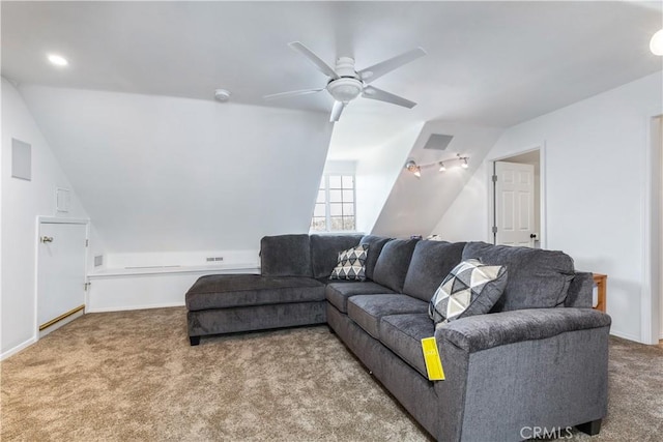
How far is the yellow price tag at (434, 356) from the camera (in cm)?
143.6
